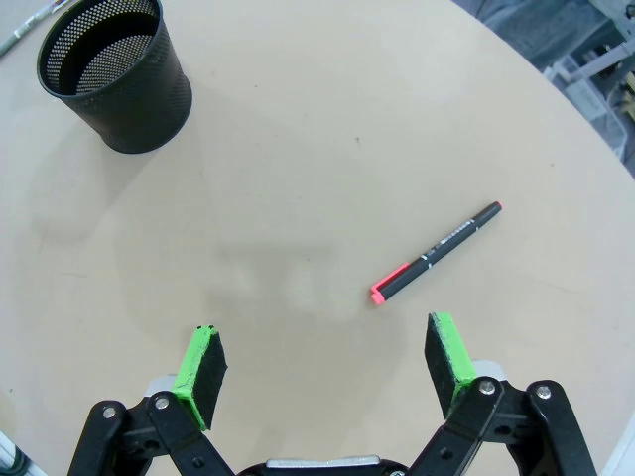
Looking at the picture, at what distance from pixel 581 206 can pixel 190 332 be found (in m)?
0.363

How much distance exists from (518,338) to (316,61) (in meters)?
0.282

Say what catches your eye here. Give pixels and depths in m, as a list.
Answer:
- dark red-tipped pen [436, 253]: 0.248 m

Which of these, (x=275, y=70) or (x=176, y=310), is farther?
(x=275, y=70)

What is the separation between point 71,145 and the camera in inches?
9.17

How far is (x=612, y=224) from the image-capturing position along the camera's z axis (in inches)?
11.45

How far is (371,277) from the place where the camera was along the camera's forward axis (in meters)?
0.252

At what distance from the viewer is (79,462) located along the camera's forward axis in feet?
0.207

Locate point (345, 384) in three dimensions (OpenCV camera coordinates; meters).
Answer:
(0.019, 0.098, 0.241)

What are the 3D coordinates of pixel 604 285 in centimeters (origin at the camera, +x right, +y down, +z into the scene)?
(29.1, 4.1, 28.2)

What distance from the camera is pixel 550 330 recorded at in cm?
26.8

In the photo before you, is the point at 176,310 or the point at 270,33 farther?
the point at 270,33

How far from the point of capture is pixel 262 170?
250mm

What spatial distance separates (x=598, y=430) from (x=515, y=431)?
0.350 metres

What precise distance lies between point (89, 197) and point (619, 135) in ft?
5.576

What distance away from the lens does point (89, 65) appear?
19.1 centimetres

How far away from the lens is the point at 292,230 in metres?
0.248

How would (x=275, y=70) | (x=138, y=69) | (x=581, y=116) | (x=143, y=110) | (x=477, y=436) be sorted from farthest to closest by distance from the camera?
(x=581, y=116) > (x=275, y=70) > (x=143, y=110) > (x=138, y=69) > (x=477, y=436)
